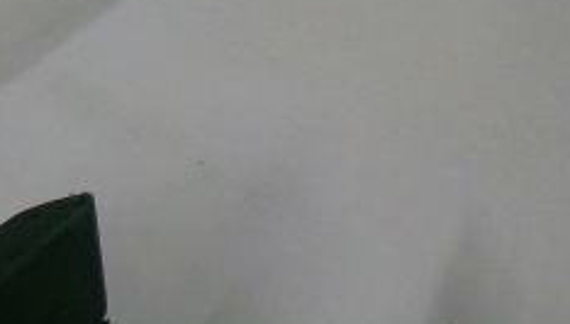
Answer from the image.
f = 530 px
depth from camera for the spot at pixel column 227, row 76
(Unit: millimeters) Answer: 180 millimeters
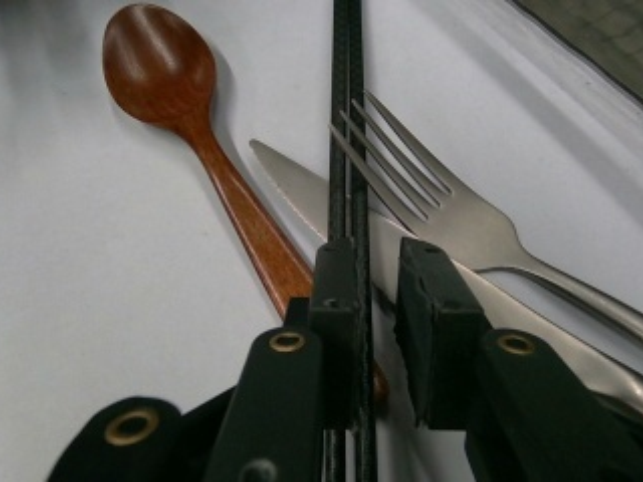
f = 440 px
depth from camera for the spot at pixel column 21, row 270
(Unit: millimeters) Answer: 152 millimeters
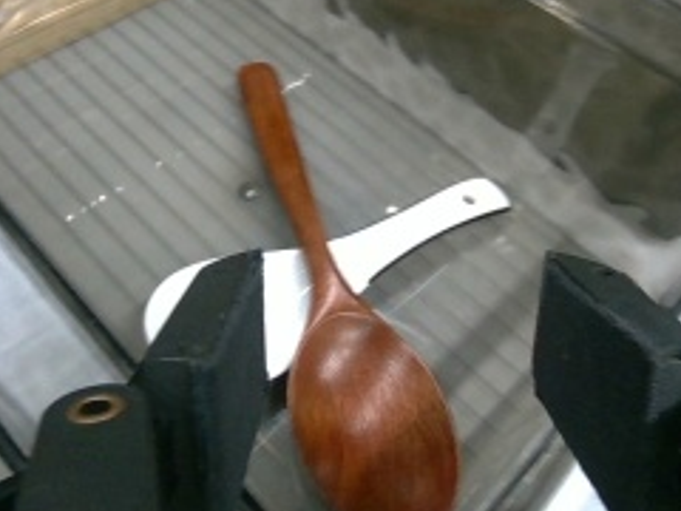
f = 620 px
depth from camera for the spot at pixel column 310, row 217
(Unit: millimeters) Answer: 210 millimeters
